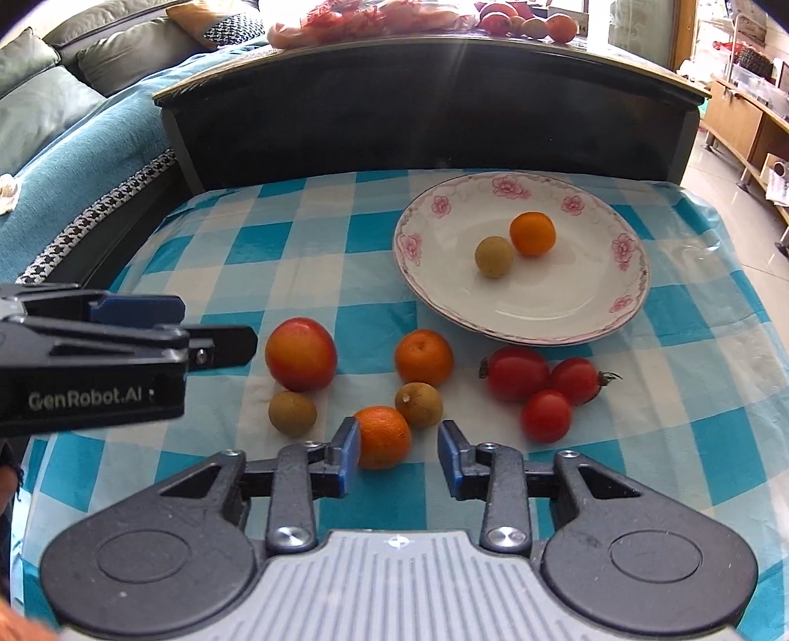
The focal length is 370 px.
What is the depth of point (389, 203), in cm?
31.2
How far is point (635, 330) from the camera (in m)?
0.207
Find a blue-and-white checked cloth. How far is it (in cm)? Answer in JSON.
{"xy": [276, 247], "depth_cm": 29.0}
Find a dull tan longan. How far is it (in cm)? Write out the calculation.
Position in the image: (494, 257)
Endpoints: (474, 257), (514, 257)
Size in the image = 514 - 474 = 40 px
Physical size ≈ 2.6 cm
Depth = focal length · physical size / size in the image = 370 · 2.6 / 40 = 24.1 cm
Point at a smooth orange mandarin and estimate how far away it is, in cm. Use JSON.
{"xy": [533, 233], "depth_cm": 22.9}
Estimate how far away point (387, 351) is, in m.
0.222
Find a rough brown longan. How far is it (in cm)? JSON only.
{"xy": [419, 405], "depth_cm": 17.7}
